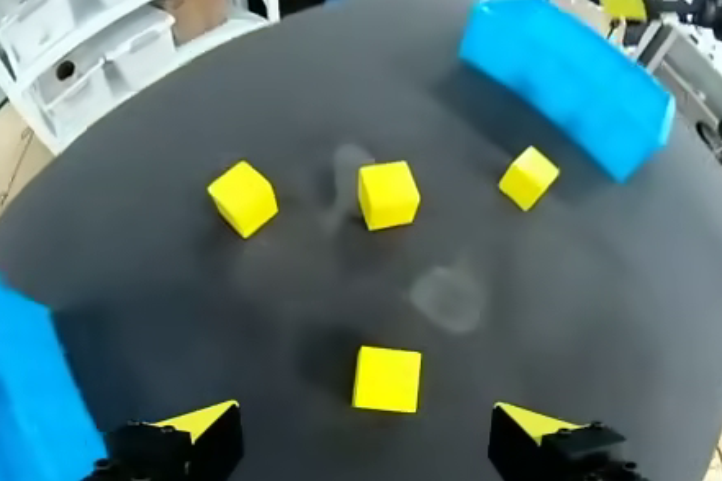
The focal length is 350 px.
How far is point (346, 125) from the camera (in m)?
0.25
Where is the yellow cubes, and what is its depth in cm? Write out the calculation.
Position in the image: (388, 378)
Edges: (355, 377), (419, 382)
Size in the image = √((419 − 355)² + (382 − 377)²) = 64 px
True size ≈ 3.1 cm
Depth = focal length × true size / size in the image = 350 × 3.1 / 64 = 17.0 cm
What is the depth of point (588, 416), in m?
0.19
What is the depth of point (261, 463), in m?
0.17
